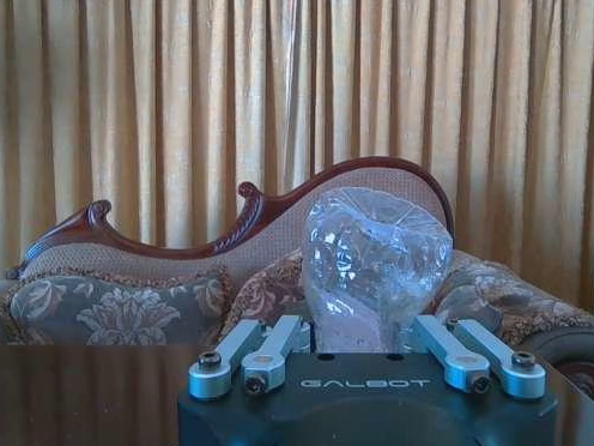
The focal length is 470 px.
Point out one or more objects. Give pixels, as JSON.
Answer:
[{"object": "clear plastic bottle", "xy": [376, 269]}]

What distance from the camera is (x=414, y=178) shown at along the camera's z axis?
1.79 metres

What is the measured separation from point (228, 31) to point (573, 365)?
1986 millimetres

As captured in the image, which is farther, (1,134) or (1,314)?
(1,134)

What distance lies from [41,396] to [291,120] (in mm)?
1910

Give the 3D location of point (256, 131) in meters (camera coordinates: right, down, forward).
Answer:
(-0.190, -0.445, 2.269)

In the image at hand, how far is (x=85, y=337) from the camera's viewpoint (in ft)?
4.97

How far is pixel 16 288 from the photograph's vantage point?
1607mm

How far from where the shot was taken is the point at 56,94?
2284mm

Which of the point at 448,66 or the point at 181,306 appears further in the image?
the point at 448,66

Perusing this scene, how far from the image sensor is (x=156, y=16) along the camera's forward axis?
87.83 inches

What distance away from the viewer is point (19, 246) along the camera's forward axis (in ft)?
7.89

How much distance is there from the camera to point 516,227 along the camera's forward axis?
92.67 inches

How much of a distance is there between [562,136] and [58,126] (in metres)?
2.53

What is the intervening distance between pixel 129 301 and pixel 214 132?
100.7 centimetres

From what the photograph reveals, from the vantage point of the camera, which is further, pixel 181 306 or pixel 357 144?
pixel 357 144

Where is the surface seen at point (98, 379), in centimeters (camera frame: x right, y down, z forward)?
(-22.8, 18.0, 56.1)

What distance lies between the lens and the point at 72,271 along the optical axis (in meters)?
1.62
